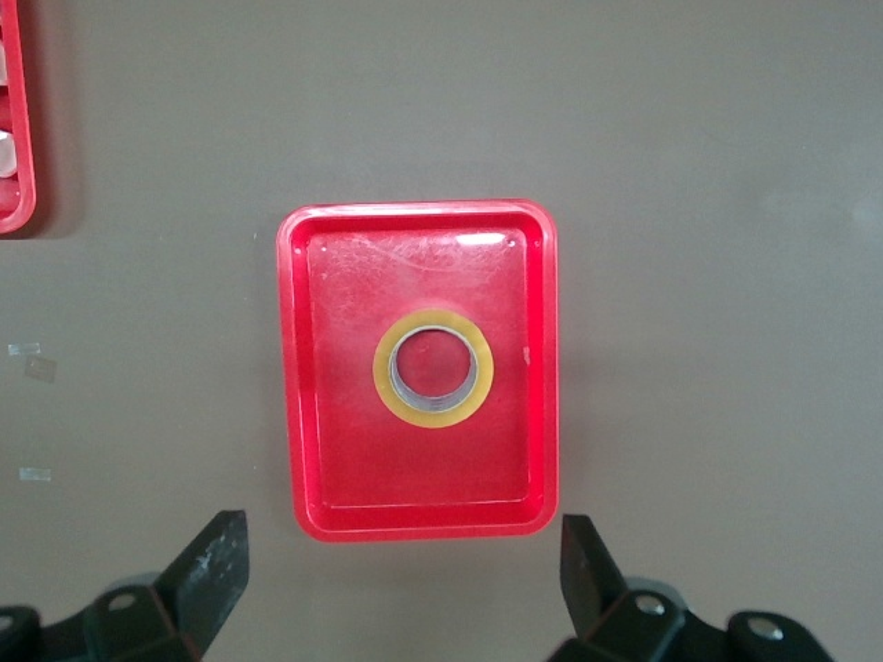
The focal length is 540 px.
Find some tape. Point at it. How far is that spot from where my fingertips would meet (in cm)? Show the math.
Where the fingertips would meet: at (409, 527), depth ≈ 16.4 cm
Tape: at (451, 407), depth ≈ 50.5 cm
Forward = object depth - fingertip depth = 50.5 - 16.4 = 34.1 cm
Right of the fingertips ≈ 1.7 cm
Down from the fingertips ≈ 1.0 cm
Distance = √(forward² + right² + down²) = √(34.1² + 1.7² + 1.0²) = 34.2 cm
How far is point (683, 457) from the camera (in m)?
0.56
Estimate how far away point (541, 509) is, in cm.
54.2
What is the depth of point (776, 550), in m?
0.57
